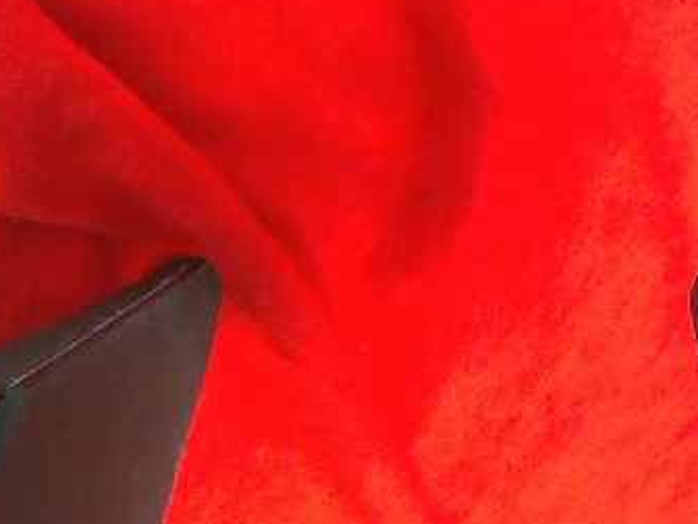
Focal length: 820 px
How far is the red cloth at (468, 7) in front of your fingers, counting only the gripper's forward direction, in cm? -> Approximately 3.7 cm
